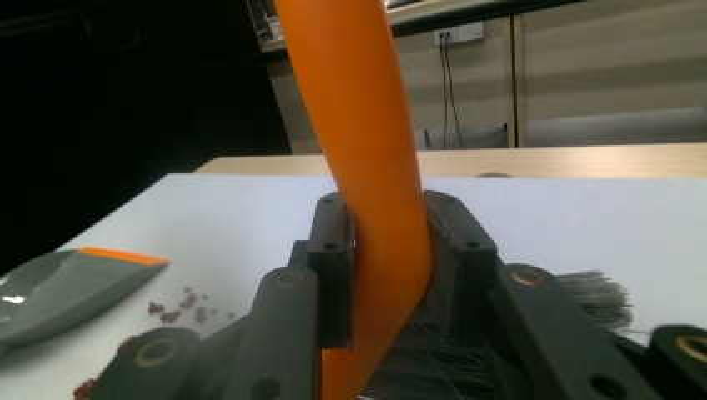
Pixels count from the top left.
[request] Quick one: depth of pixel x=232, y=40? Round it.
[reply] The depth of pixel x=232, y=40 is 5 ft.
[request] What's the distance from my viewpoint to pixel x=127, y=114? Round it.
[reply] Pixel x=127, y=114 appears at a camera distance of 4 ft.
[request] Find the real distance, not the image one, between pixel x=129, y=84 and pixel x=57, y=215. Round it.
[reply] The 3D distance between pixel x=129, y=84 and pixel x=57, y=215 comes to 2 ft.
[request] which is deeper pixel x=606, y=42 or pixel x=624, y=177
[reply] In terms of distance to the camera, between pixel x=606, y=42 and pixel x=624, y=177 the larger belongs to pixel x=606, y=42.
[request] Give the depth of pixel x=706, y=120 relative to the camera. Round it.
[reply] The distance between the lens and pixel x=706, y=120 is 4 ft.
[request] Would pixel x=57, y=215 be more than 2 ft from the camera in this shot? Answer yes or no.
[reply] Yes
